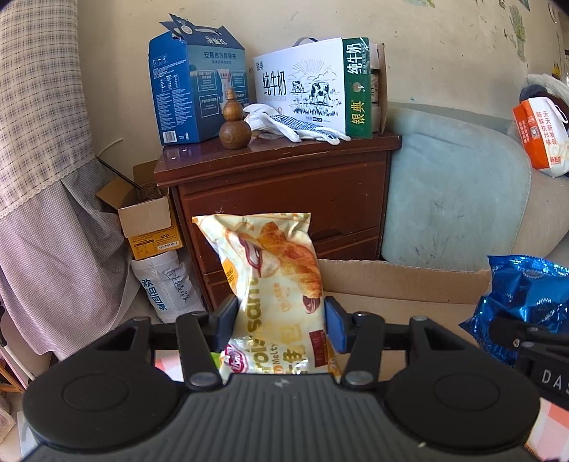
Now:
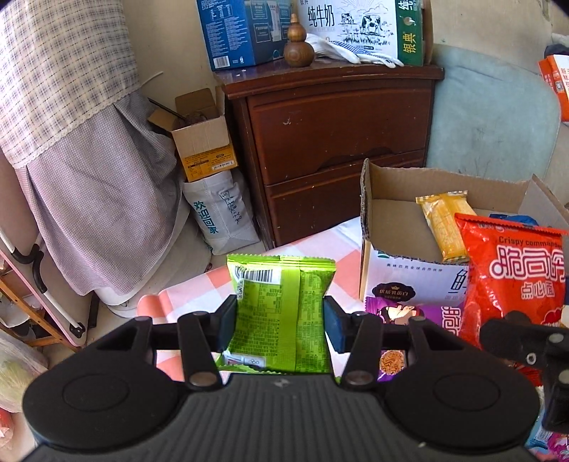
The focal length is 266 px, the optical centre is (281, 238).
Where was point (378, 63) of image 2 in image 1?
[321, 140]
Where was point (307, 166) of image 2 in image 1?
hidden
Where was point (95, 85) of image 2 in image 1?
[44, 160]
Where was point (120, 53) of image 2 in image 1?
[71, 126]
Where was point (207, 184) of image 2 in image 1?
[153, 263]
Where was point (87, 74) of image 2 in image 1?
[36, 148]
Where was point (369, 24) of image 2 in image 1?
[318, 92]
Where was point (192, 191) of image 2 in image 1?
[139, 269]
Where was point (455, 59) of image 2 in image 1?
[412, 125]
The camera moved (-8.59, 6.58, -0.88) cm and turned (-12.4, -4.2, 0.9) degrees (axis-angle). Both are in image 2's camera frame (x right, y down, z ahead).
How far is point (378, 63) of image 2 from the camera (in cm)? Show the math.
Match in image 1: (321, 140)
Lens distortion: too large to triangulate
Depth: about 39.1 cm
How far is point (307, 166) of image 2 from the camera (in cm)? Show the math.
Match in image 1: hidden, so can't triangulate
Depth: about 52.0 cm
